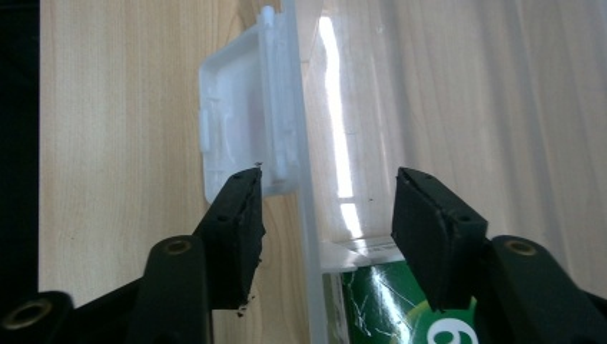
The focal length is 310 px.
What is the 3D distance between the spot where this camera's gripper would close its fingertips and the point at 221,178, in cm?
5.3

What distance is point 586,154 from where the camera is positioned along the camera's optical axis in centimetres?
22.1

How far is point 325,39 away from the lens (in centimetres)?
21.6

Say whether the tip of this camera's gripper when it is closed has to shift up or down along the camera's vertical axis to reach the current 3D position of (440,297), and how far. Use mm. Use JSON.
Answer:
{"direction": "down", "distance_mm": 23}

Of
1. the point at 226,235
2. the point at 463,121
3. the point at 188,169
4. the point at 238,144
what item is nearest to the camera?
the point at 226,235

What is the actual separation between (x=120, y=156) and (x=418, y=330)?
18.8 centimetres

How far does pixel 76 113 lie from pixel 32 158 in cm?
4.0

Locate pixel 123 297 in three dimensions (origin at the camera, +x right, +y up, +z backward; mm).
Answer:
(-36, -25, -63)

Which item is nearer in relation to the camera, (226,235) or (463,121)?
(226,235)

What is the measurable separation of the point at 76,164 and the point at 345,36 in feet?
0.635

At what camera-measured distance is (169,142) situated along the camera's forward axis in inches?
7.75

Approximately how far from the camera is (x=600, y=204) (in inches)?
8.52

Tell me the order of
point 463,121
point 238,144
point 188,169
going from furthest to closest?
point 463,121
point 188,169
point 238,144

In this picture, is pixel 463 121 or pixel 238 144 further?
pixel 463 121

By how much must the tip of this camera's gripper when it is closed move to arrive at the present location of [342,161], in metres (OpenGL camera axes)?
(0.017, 0.013, -0.092)

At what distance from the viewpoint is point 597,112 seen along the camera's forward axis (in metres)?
0.227

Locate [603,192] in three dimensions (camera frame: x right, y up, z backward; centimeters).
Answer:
(21.2, -1.5, -21.8)

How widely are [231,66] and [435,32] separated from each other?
161 millimetres

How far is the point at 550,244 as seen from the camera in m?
0.209

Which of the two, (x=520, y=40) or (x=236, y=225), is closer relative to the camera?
(x=236, y=225)

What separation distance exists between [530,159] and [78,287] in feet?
0.994

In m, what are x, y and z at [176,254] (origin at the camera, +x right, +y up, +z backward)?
(-0.026, -0.017, -0.064)

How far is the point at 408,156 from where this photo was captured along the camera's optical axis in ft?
0.687

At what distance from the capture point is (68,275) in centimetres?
18.1

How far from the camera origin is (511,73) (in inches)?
8.86

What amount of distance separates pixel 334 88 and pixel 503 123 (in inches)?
4.84

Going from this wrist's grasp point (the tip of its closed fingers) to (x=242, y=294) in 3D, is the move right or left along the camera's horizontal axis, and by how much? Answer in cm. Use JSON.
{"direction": "left", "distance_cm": 2.3}
